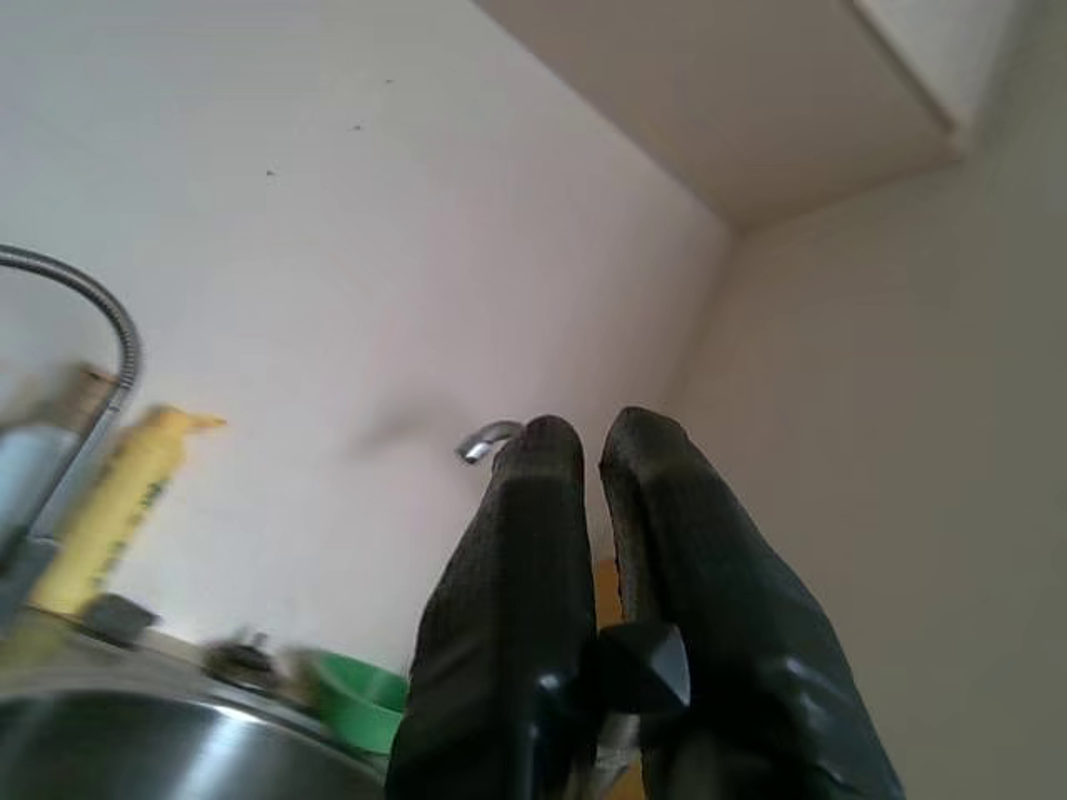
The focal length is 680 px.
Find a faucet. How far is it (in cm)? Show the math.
Location: (479, 437)
Opposite edges: (461, 457), (512, 422)
Apparent span = sqrt((512 - 461)^2 + (457 - 422)^2) = 62 px
Actual span ≈ 5.8 cm
Distance = focal length * actual span / apparent span = 680 * 5.8 / 62 = 63.6 cm
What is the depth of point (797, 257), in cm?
83.1
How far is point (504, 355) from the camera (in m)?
0.80
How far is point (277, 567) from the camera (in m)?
0.66
